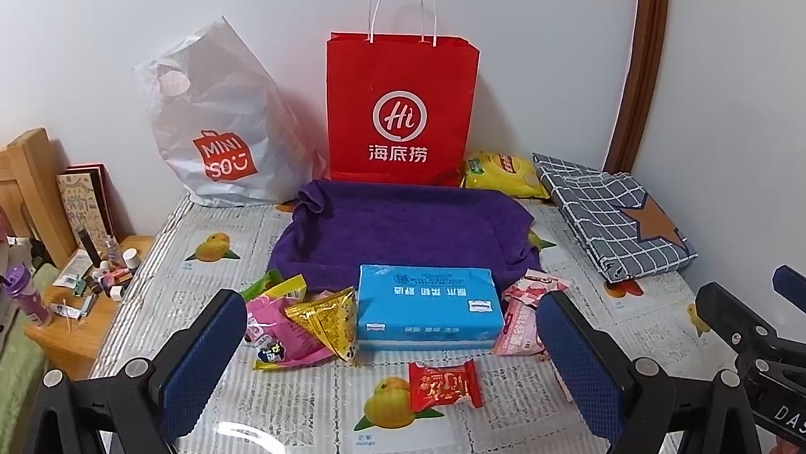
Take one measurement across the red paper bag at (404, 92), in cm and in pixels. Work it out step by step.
Real span ~ 22.3 cm
Edge pixels: (327, 89), (472, 95)
Span in pixels = sqrt((472 - 327)**2 + (95 - 89)**2) = 145 px
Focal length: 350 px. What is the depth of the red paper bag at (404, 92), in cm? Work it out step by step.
Distance = focal length * real span / span in pixels = 350 * 22.3 / 145 = 53.8 cm
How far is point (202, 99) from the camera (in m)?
0.412
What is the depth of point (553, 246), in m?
0.517
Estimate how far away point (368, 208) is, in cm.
57.7
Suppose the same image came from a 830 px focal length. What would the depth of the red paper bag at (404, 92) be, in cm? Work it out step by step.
Distance = focal length * real span / span in pixels = 830 * 22.3 / 145 = 127.6 cm
